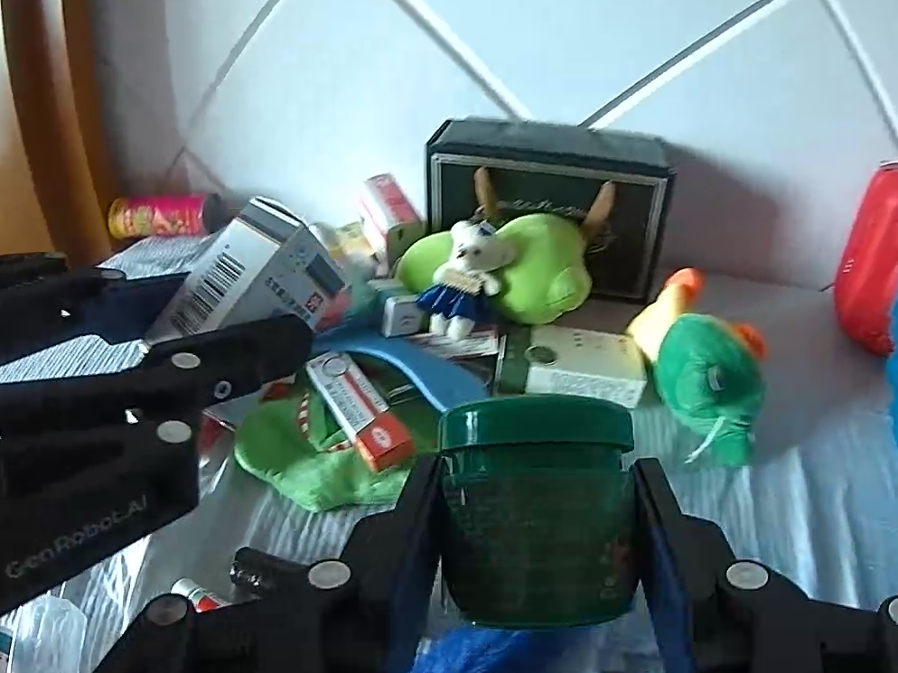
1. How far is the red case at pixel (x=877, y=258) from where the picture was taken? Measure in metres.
Roughly 0.568 metres.
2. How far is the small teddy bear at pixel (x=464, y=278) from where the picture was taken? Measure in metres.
Roughly 0.527 metres.
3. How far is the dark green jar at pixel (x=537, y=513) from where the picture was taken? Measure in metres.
Roughly 0.091 metres.
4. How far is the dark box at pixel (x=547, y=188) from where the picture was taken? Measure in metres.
Roughly 0.604 metres.
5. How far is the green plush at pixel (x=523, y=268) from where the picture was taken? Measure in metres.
Roughly 0.535 metres.
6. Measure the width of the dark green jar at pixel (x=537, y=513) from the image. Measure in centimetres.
Roughly 3.5 centimetres.
